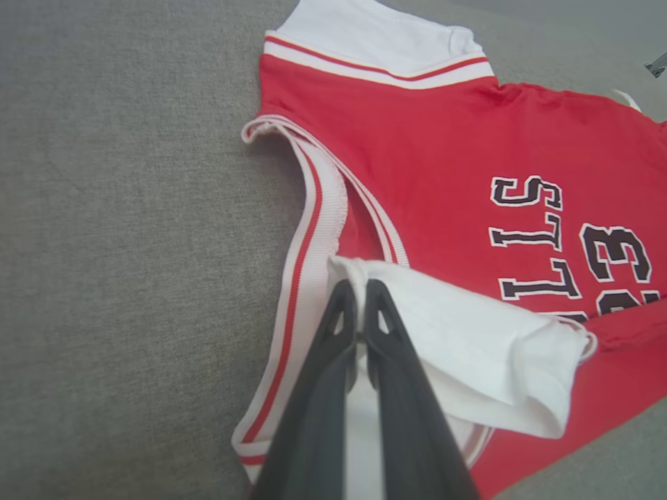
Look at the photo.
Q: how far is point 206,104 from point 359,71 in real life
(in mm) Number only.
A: 87
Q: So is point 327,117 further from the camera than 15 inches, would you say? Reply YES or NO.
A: NO
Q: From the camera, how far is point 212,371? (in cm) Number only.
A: 12.9
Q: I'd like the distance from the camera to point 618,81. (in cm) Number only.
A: 36.9
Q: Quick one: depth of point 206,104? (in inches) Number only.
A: 6.9
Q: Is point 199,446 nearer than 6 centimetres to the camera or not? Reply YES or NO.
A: NO
